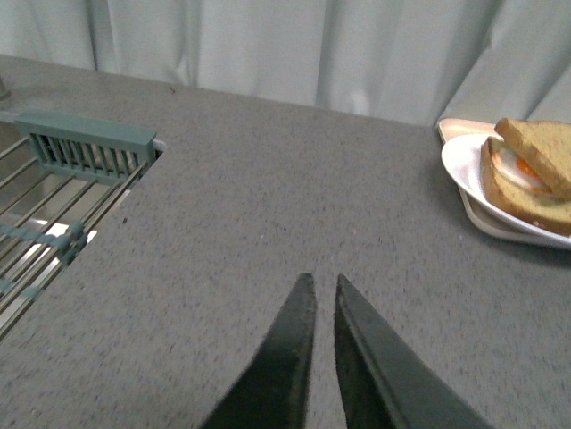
Depth to the surface at 425,226, please. 0.393m.
In this picture, how far from the camera is the surface at 458,191? 0.450m.
Range to the surface at 529,169? 0.392m.
For the log: distance between the surface at 425,226 and the surface at 529,169? 0.133m.
What's the depth to the surface at 382,95? 0.562m.
How far away from the viewer does the surface at 137,357 sit? 0.256m.
Looking at this photo, what's the depth of the surface at 258,56? 0.558m.
More than 0.8m between the camera and the surface at 78,234? No.
